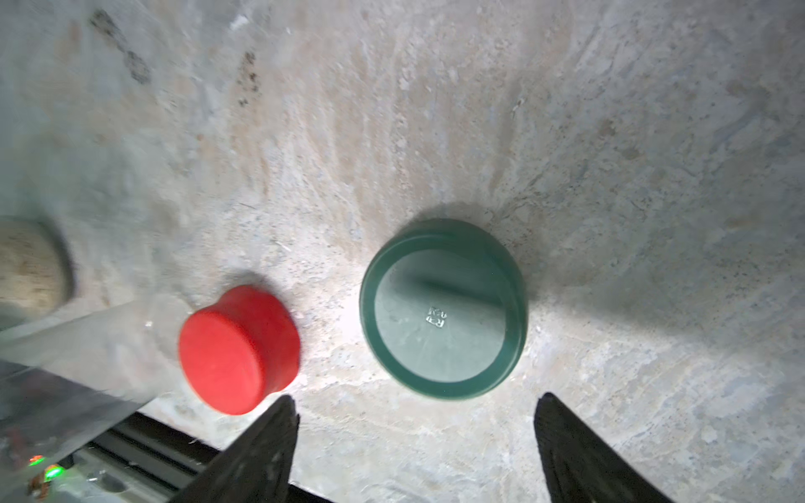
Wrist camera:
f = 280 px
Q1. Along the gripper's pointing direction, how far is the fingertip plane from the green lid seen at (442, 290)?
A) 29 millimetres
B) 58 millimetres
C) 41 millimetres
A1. C)

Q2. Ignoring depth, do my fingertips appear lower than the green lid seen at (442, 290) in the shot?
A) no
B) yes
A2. B)

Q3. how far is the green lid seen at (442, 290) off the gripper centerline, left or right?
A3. 14 millimetres to the right.

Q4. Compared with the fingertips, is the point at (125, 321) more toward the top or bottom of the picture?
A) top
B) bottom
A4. A)

